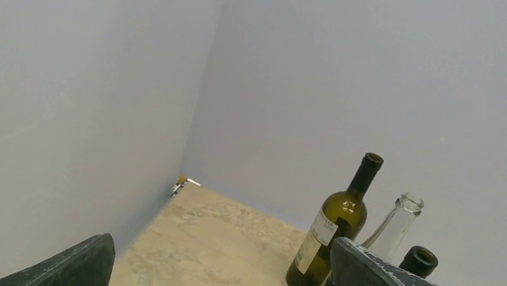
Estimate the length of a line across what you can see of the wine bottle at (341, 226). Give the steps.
True size ≈ 7.0 cm
Opposite edges: (317, 213), (356, 235)
Apparent size = √((356 - 317)² + (235 - 213)²) = 45 px
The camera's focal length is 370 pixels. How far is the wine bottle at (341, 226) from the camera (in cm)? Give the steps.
Distance = focal length · true size / apparent size = 370 · 7.0 / 45 = 57.6 cm
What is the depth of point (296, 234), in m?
0.83
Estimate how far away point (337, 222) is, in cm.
59.0
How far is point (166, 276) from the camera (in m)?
0.63
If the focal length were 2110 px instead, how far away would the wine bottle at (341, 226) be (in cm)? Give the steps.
Distance = focal length · true size / apparent size = 2110 · 7.0 / 45 = 328.2 cm
